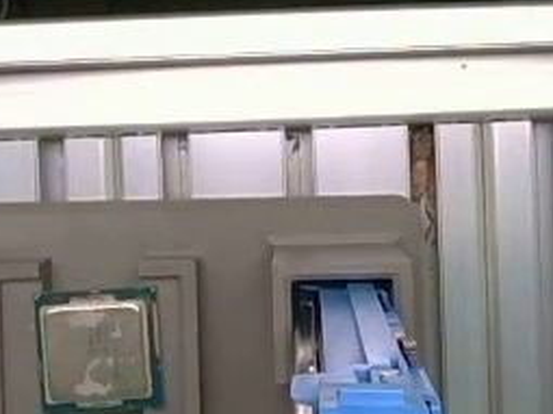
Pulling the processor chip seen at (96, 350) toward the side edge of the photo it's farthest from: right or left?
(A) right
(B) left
(A)
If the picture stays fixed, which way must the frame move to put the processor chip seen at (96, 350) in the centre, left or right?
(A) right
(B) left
(B)
